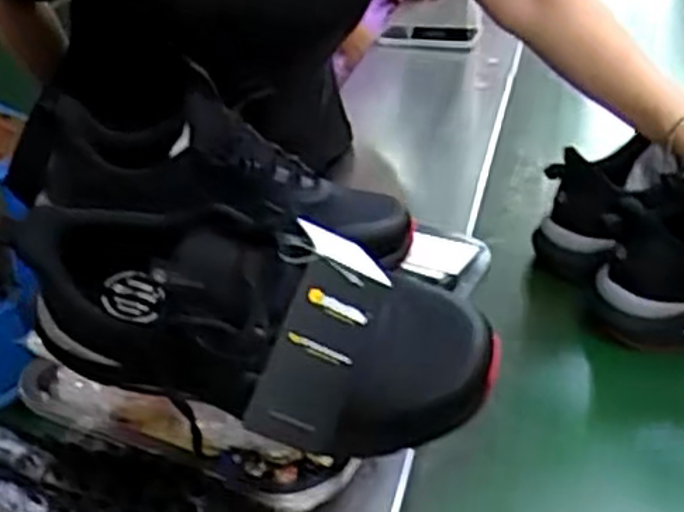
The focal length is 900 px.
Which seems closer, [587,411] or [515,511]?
[515,511]

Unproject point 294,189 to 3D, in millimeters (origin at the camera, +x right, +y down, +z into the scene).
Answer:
(-36, -51, 679)

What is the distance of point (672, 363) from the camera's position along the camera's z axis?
0.776 m

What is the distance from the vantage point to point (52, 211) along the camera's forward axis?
1.785 ft

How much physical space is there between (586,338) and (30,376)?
0.468m

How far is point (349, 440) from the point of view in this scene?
21.96 inches

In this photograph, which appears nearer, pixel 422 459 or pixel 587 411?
pixel 422 459

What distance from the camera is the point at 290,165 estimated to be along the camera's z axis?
692 mm

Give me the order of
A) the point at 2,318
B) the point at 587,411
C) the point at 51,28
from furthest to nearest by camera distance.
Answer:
the point at 2,318 → the point at 51,28 → the point at 587,411

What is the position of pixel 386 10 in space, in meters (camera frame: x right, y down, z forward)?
(0.079, -0.440, 1.602)

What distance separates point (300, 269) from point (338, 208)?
18.0 centimetres

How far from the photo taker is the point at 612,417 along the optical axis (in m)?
0.749

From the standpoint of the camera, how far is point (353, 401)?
0.540m

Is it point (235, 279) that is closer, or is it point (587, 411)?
point (235, 279)

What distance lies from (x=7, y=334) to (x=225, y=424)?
1.103 metres

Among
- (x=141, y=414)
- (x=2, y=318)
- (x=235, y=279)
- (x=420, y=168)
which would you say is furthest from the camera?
(x=2, y=318)

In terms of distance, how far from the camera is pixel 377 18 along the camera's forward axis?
158.0 centimetres

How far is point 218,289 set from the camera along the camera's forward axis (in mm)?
512

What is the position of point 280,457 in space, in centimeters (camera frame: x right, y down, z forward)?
(-4.1, 13.5, 60.3)

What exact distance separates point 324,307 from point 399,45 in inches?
38.75

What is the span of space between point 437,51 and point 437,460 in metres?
0.889

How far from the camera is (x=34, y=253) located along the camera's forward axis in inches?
20.84

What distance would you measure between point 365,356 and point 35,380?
0.857 ft
